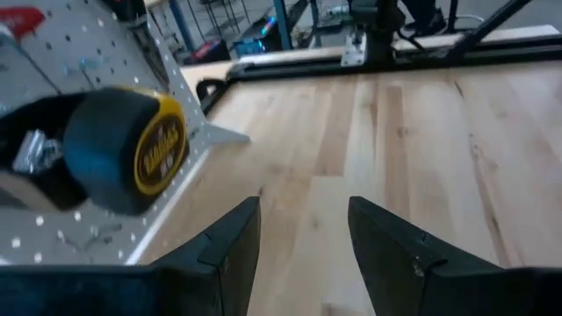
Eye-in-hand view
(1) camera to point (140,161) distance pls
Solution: 0.180 m
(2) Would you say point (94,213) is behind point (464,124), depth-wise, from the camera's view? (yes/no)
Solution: No
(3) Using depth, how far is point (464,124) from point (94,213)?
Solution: 0.528 m
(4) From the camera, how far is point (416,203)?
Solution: 0.350 m
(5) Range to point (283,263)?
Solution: 0.325 m
